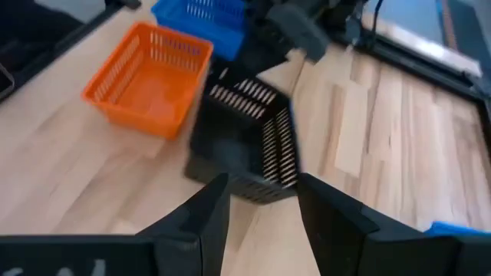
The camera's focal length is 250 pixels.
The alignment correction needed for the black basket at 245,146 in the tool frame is 0.9 cm to the left and 7.4 cm down.
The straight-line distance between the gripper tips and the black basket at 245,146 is 23.6 cm.
